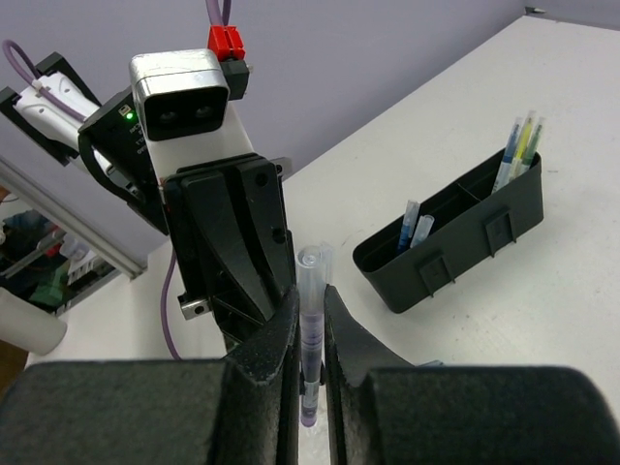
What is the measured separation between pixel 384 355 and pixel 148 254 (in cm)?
86.6

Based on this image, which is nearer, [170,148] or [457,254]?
[170,148]

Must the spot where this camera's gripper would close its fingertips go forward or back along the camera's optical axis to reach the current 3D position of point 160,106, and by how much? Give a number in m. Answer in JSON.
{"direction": "forward", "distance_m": 0.027}

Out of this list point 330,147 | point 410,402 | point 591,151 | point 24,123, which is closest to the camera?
point 410,402

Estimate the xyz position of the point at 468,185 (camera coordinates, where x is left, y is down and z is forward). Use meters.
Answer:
(-0.183, -0.064, 0.461)

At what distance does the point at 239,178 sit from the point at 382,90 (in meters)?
0.703

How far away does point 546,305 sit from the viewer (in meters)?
0.414

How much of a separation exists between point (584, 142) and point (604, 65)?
180mm

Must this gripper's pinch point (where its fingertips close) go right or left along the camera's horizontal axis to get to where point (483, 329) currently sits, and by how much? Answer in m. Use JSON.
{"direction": "right", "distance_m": 0.190}

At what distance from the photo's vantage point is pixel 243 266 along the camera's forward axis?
202 millimetres

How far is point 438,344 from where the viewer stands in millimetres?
443

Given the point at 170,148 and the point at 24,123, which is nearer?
the point at 170,148

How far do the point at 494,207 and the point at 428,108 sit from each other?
379mm

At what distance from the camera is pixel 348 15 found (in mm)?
711

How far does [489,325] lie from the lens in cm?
43.0

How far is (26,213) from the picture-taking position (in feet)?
4.656

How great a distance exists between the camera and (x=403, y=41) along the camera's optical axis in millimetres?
776

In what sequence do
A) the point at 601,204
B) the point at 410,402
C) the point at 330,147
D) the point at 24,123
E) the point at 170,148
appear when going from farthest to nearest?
the point at 330,147 > the point at 601,204 > the point at 24,123 > the point at 170,148 > the point at 410,402

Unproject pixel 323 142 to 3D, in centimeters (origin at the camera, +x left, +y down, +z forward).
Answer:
(-1.2, -21.1, 84.4)

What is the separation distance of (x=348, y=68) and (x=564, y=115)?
403mm

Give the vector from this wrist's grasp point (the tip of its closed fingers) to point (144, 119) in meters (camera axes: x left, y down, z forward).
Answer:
(0.081, -0.075, 0.031)

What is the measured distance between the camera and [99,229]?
77.4 cm

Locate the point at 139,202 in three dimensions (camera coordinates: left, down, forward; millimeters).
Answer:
(146, -29, 311)

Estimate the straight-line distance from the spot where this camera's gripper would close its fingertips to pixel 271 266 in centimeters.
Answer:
6.3

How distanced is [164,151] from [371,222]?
0.448m

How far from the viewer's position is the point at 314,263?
0.118m

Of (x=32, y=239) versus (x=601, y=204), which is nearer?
(x=601, y=204)
